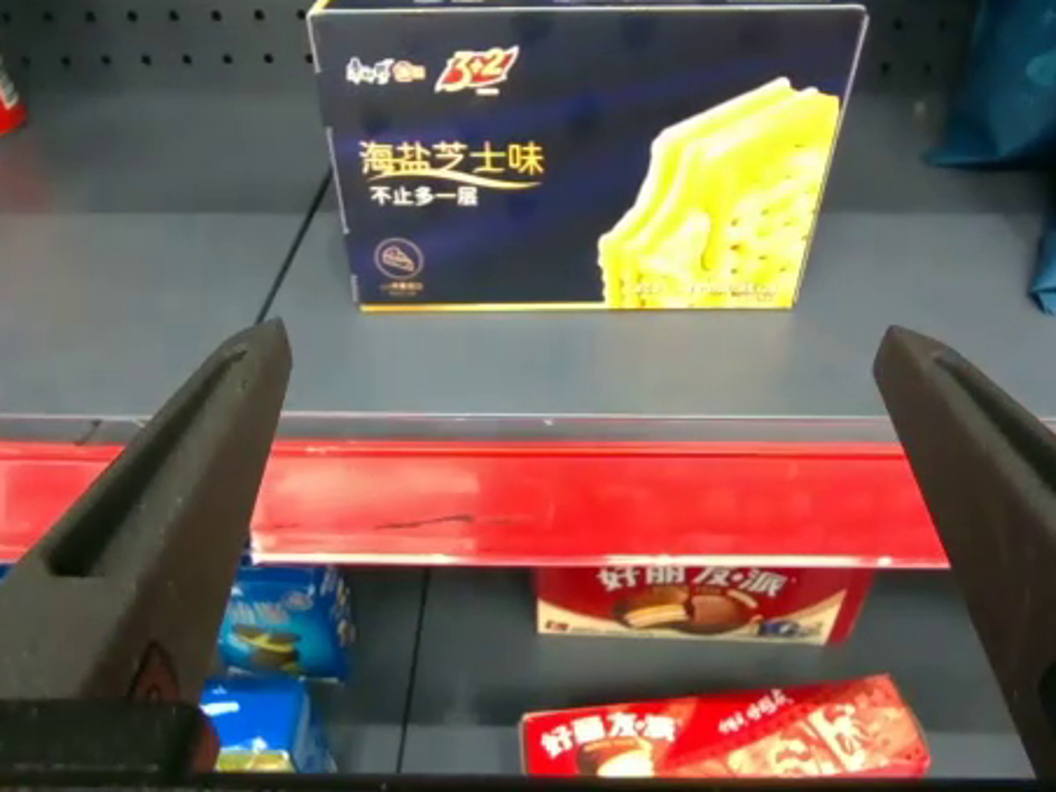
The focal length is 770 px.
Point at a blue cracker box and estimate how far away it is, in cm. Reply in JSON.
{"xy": [260, 711], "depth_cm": 58.2}
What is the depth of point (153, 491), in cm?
8.6
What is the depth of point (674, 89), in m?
0.297
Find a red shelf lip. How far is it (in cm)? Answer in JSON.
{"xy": [515, 503], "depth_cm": 30.0}
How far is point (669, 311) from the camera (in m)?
0.348
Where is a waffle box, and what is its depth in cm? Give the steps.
Pixel: (580, 124)
Endpoints: (330, 146), (832, 146)
Size in pixels = 832 - 330 = 502 px
Real size ≈ 20.4 cm
Depth = focal length × real size / size in pixels = 770 × 20.4 / 502 = 31.3 cm
